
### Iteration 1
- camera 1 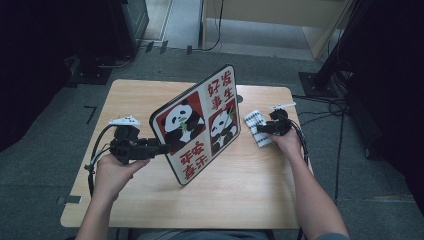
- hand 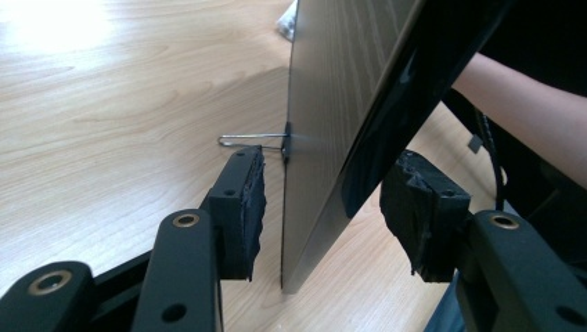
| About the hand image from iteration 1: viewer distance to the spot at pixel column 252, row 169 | 0.092 meters |
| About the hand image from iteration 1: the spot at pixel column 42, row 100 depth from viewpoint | 0.258 meters |

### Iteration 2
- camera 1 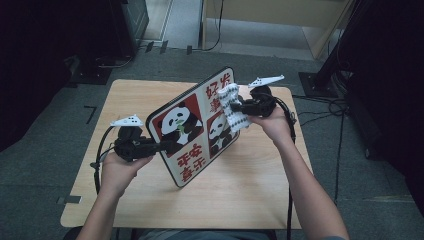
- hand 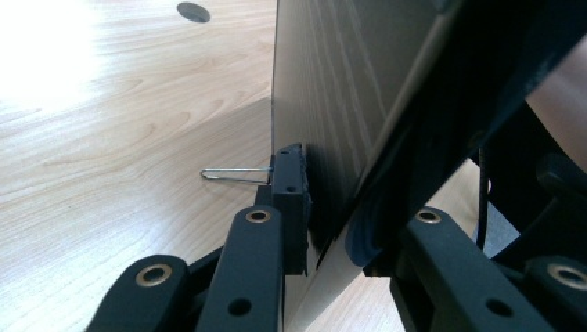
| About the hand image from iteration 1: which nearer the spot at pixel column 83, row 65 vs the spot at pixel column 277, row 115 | The spot at pixel column 83, row 65 |
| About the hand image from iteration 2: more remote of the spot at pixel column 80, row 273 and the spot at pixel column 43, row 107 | The spot at pixel column 43, row 107 |
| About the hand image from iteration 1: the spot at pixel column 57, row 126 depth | 0.253 meters |
